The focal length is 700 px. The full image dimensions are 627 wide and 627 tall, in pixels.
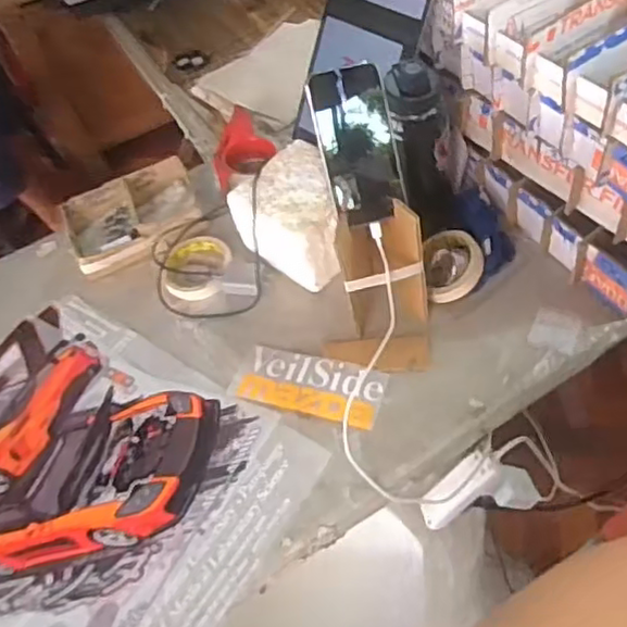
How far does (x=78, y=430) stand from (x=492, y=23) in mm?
682

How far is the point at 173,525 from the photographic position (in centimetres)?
81.1

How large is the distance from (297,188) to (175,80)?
59.8 centimetres

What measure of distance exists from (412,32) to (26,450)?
2.237 ft

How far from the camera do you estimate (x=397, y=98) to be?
2.497 feet

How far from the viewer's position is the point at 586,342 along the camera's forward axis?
2.701 feet

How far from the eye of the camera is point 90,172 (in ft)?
7.878

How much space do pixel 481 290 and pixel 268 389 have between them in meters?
0.294

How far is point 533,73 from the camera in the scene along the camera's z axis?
0.719m

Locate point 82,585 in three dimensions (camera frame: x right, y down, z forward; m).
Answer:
(-0.223, 0.262, 0.796)

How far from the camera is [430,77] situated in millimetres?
752

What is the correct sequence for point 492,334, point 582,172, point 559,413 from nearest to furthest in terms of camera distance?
point 582,172 < point 492,334 < point 559,413

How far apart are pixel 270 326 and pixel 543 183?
39.9 cm

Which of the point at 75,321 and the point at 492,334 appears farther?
the point at 75,321

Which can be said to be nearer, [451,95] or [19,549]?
[19,549]

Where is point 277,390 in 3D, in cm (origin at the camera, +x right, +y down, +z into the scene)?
(-3.7, 8.6, 87.6)

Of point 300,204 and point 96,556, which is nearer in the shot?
point 96,556

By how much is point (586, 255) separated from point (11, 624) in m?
0.718

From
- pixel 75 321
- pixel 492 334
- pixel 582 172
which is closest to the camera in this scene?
pixel 582 172

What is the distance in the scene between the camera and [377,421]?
0.816 meters

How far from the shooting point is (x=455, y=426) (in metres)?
0.799

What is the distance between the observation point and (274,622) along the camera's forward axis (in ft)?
3.075

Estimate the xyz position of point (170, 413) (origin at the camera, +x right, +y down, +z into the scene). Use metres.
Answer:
(-0.164, 0.111, 0.897)
